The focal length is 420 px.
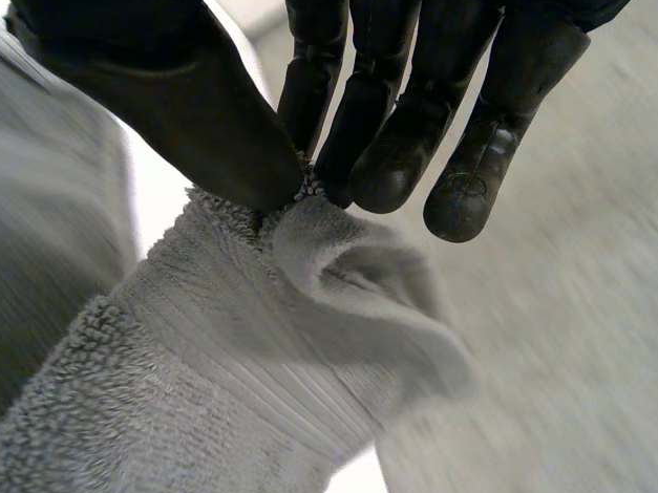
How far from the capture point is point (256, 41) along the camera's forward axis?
838 millimetres

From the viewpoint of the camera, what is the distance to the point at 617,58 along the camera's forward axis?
54.8 centimetres

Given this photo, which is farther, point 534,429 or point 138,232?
point 534,429

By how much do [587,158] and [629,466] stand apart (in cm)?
36.6

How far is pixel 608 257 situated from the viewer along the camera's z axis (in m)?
0.504

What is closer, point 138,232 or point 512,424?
point 138,232

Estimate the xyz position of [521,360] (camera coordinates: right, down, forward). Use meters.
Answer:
(0.241, 0.143, 0.520)

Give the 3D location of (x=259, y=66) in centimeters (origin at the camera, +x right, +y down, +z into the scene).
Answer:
(-13.7, -35.7, 81.4)

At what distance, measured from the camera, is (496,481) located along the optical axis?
50.2cm

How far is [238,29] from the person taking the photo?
798 mm

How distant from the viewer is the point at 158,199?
0.342 meters

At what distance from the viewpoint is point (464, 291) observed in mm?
567

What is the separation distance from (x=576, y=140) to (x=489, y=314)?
26.0 centimetres

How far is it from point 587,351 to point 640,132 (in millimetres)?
284

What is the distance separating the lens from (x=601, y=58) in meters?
0.557

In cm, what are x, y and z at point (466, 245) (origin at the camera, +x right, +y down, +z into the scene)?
(19.2, -0.1, 57.8)

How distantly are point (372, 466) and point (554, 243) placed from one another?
0.371 meters

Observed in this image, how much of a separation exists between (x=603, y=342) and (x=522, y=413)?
0.129 meters

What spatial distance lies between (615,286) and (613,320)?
0.040m

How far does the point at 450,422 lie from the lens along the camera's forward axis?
538 millimetres
